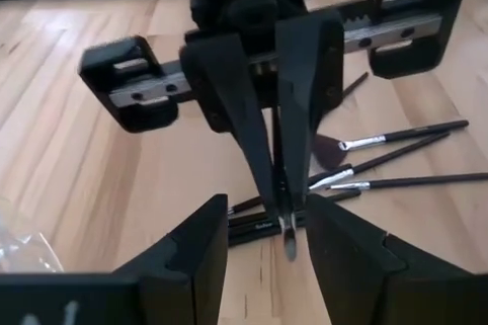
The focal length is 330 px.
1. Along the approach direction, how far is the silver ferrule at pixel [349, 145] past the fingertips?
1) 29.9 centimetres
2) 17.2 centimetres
2
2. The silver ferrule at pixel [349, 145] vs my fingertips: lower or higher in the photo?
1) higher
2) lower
1
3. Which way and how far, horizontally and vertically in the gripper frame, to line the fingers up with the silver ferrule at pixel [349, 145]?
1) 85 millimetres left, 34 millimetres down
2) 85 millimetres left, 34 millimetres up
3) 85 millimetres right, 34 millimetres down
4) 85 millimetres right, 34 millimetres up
3
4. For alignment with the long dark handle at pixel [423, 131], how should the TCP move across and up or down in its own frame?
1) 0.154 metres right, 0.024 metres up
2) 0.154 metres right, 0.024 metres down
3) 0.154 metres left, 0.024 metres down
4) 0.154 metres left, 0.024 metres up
2
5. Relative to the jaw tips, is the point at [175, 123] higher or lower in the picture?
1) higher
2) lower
1
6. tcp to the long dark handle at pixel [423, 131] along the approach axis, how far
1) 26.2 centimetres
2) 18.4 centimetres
2
